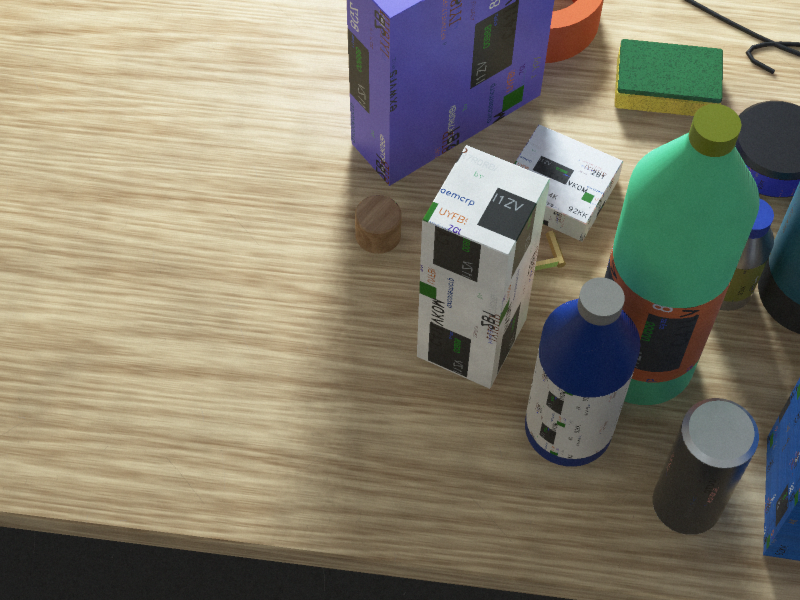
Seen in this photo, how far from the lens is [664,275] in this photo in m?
0.976

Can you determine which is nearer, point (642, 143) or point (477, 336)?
point (477, 336)

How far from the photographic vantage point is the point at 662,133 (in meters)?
1.278

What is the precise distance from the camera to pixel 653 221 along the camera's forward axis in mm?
944

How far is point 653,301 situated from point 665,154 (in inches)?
4.73

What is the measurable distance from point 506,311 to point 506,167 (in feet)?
0.378

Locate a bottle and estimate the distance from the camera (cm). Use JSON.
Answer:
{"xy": [681, 248], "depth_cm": 94.3}

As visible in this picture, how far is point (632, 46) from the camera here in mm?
1292

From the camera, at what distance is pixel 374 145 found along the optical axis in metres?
1.224

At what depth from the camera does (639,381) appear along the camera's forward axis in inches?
43.65

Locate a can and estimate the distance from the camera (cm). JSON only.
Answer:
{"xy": [704, 465], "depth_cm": 97.8}

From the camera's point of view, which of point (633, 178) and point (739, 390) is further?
point (739, 390)

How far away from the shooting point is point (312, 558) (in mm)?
1086

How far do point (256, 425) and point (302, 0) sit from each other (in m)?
0.444

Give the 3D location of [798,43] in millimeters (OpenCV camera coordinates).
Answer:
(370, -238, 1327)

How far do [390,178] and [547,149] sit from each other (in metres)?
0.138

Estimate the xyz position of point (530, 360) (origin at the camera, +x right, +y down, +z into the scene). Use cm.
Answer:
(10.6, 4.9, 116.1)

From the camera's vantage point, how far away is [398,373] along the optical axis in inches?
45.44

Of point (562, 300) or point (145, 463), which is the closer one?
point (145, 463)
